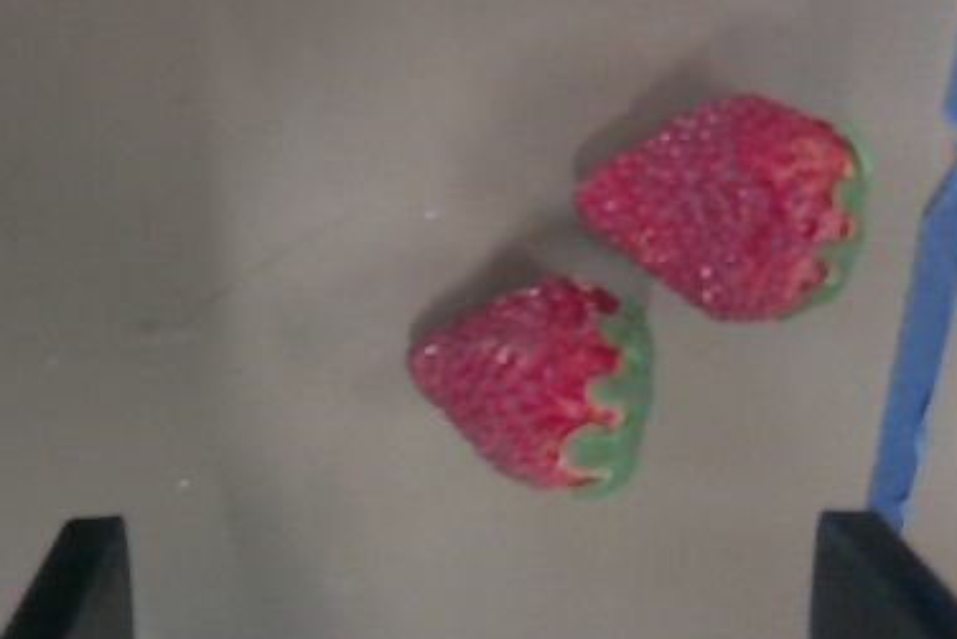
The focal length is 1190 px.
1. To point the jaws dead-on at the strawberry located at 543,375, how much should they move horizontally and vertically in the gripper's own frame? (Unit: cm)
right 1.0cm, up 2.1cm
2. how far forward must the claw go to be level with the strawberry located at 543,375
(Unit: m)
0.010m
